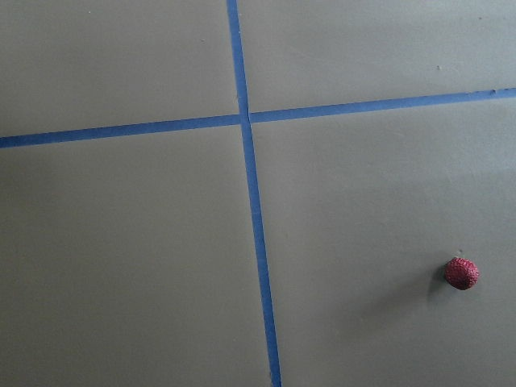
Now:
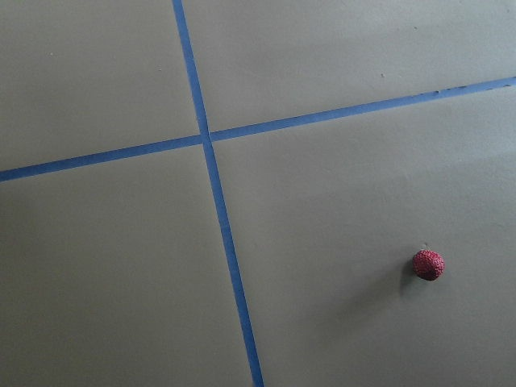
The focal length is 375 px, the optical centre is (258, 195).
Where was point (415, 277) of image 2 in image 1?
[445, 284]
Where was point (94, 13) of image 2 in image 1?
out of view
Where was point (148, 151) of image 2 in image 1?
[184, 127]
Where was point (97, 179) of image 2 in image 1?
[128, 151]
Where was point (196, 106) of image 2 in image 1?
[237, 83]
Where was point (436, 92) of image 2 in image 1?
[493, 91]
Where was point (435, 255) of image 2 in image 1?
[471, 265]
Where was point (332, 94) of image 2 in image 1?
[382, 83]
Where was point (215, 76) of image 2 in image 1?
[261, 53]
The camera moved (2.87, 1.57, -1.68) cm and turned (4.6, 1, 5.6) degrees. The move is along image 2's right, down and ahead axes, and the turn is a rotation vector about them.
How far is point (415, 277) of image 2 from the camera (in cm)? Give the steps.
Match in image 1: (445, 284)
Lens distortion: small
Without the rotation = (445, 284) rotated by (-4.6, -1, -5.6) degrees = (450, 297)
Disparity in x = 450 - 415 = 35 px
Pixels from centre = 450 - 258 = 192 px
Depth = (focal length × move right - pixels from centre × move ahead) / disparity = (375 × 2.87 - 192 × (-1.68)) / 35 = (1076.25 - (-322.56)) / 35 = 1398.81 / 35 = 40.0 cm
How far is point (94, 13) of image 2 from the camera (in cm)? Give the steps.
Match in image 1: out of view, so can't triangulate
Depth ≈ 38.5 cm
